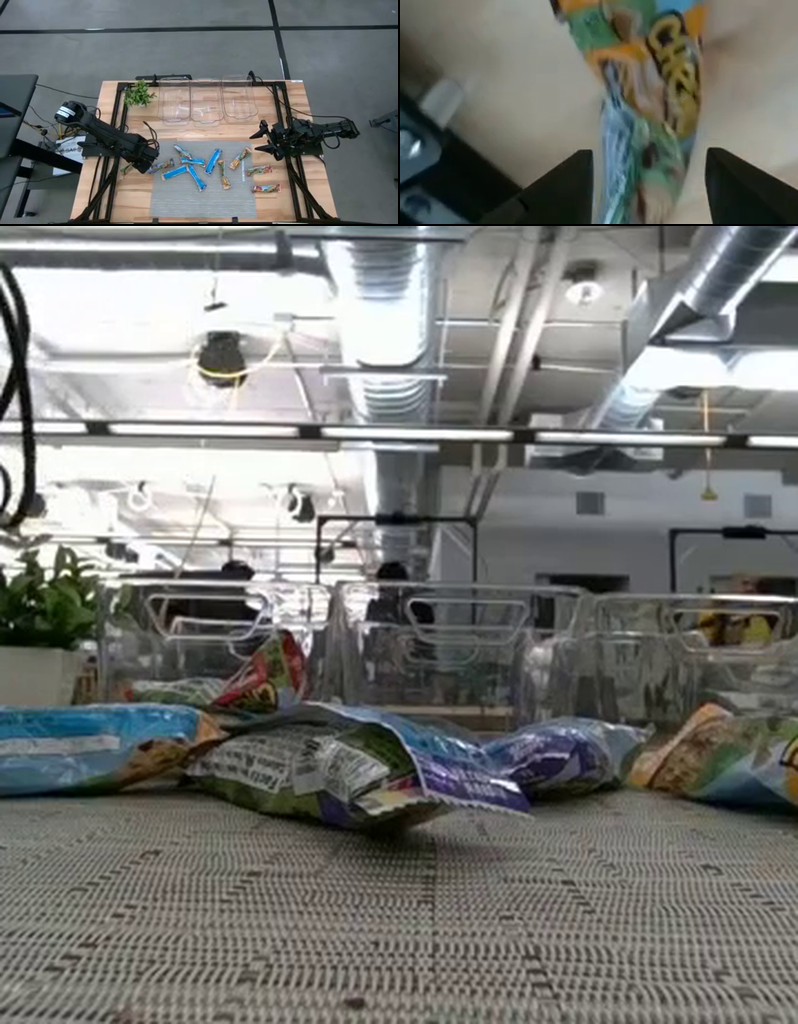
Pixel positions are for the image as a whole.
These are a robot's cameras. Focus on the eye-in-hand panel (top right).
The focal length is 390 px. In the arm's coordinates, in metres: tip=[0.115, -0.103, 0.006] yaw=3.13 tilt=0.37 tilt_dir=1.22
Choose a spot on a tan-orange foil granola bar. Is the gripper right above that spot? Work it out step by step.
Tan-orange foil granola bar: pixel (644, 85)
Spot straight below the gripper: (656, 129)
Error right in the image ~ -0.004 m
Error up in the image ~ 0.015 m
Image right, in the arm's axes = (cos(yaw), sin(yaw)) = (cos(3.13), sin(3.13)) = (-1.000, 0.012)
Image up, in the arm's axes = (-sin(yaw), cos(yaw)) = (-0.012, -1.000)
Move = error right * image right + error up * image up = -0.004 * (-1.000, 0.012) + 0.015 * (-0.012, -1.000) = (0.004, -0.015) m
New position = tip + move = (0.115, -0.103) + (0.004, -0.015) = (0.119, -0.118) m
Length of the move = sqrt(0.004**2 + (-0.015)**2) = 0.016 m
Lined up (within 0.02 m)? 0.016 < 0.02, so yes
